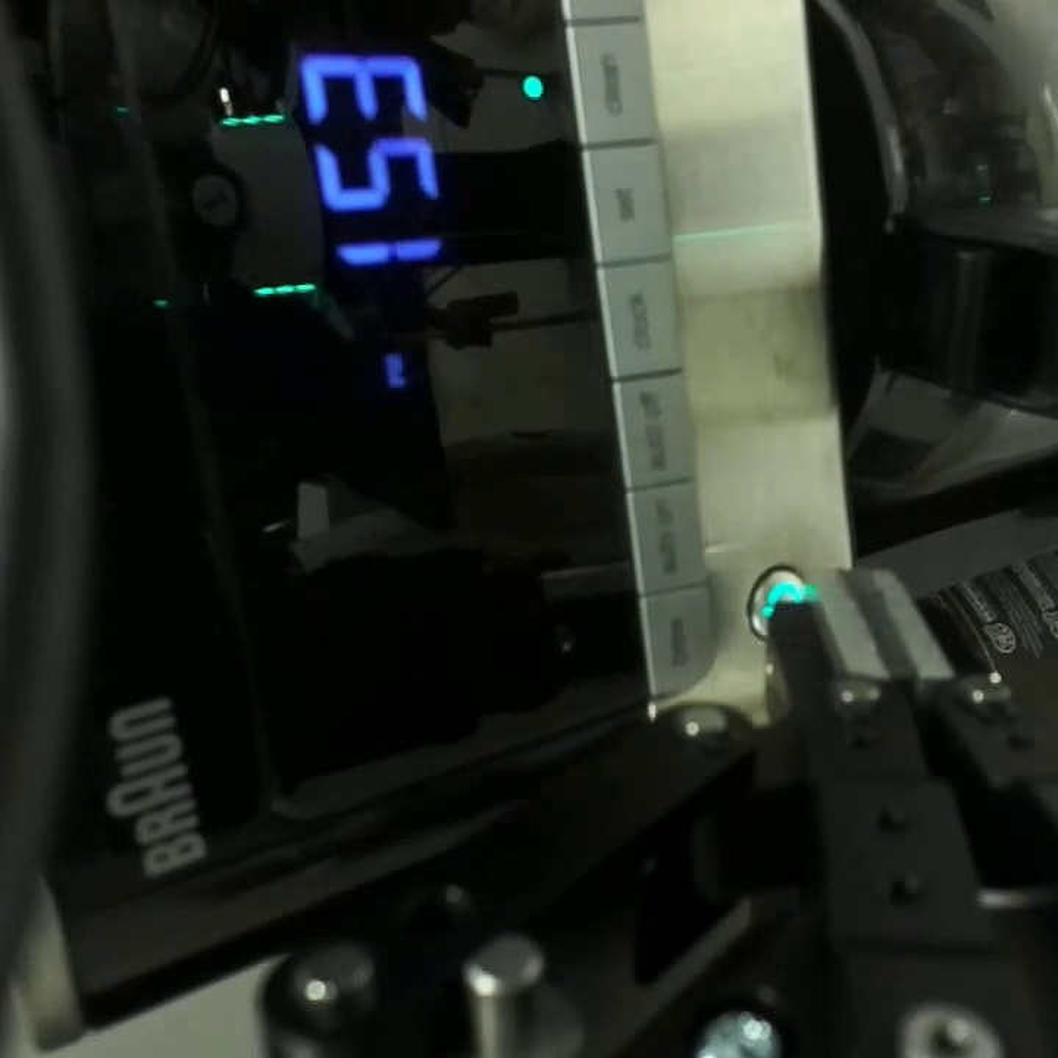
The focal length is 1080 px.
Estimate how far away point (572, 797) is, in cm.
10.7
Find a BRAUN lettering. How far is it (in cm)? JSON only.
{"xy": [152, 795], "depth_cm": 13.4}
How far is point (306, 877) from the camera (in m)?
0.145
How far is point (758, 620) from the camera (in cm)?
16.9
